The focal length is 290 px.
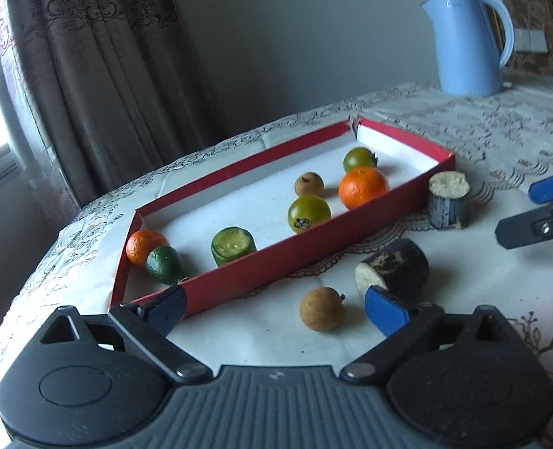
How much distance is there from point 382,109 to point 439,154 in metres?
0.298

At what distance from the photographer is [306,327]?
0.543 ft

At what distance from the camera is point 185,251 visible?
277mm

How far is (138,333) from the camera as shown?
0.253 feet

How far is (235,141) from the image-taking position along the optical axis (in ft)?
1.935

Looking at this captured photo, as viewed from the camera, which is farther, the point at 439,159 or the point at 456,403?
the point at 439,159

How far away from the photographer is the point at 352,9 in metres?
0.890

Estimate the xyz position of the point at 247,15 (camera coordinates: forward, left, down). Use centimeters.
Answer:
(99.7, 12.8, -90.0)

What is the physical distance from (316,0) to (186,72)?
0.655 metres

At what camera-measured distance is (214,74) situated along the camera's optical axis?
1183 mm

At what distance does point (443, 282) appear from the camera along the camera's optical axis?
0.157m

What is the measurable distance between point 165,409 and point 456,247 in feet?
0.654

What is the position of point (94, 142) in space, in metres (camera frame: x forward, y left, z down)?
(0.642, 0.495, -0.220)

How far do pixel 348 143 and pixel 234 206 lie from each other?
7.06 inches

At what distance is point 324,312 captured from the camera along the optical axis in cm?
14.9

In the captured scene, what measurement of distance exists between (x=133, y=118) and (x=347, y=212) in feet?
2.847

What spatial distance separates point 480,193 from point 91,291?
1.358 ft

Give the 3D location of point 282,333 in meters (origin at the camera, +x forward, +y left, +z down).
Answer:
(0.167, -0.004, 0.067)

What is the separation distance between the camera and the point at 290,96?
3.836 ft

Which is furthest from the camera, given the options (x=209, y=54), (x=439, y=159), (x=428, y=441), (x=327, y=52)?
(x=209, y=54)

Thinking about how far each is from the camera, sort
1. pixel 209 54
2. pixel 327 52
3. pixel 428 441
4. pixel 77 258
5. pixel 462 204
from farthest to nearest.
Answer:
pixel 209 54
pixel 327 52
pixel 77 258
pixel 462 204
pixel 428 441

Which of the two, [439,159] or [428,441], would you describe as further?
[439,159]

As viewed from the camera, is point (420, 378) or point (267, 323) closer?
point (420, 378)
